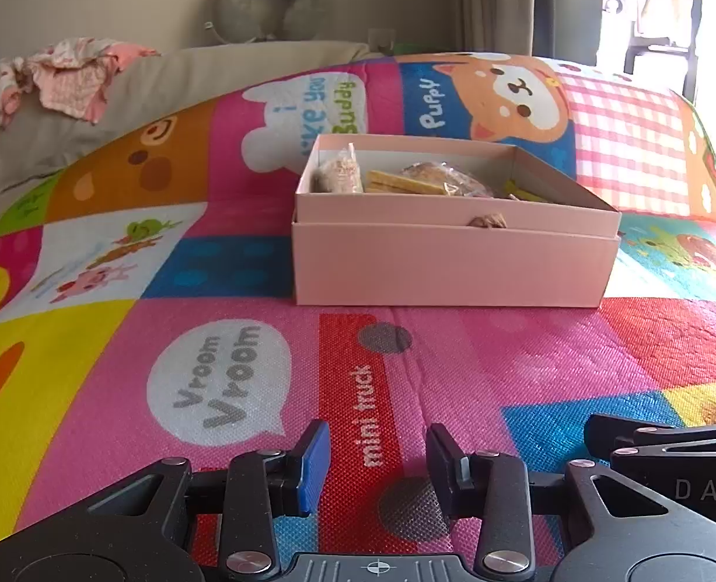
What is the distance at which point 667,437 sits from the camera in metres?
0.112

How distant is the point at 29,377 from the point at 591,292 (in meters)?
0.339

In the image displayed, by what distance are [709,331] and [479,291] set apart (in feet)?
0.614

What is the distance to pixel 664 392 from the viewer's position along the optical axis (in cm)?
19.1

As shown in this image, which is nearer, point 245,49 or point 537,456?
point 537,456

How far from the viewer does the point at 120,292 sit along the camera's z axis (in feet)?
0.861

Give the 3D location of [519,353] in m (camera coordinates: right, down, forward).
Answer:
(0.086, 0.032, 0.221)

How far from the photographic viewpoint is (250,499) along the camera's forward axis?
0.246ft

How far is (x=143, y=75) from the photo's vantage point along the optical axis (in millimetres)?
923

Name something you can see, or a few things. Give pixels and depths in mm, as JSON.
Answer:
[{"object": "open pink box", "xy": [451, 263], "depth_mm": 244}, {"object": "colourful play mat", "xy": [521, 365], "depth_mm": 212}, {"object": "grey sofa", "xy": [154, 91], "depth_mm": 941}]

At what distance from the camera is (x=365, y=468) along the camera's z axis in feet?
0.505

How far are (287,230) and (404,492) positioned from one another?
0.252 m

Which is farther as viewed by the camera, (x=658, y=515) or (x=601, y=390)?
(x=601, y=390)

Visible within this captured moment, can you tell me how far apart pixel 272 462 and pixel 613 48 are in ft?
11.682

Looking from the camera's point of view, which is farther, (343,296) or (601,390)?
(343,296)

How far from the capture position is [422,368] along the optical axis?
208 millimetres

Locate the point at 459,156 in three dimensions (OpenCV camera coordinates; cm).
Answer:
(9.6, -13.0, 39.8)

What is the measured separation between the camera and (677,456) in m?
0.094
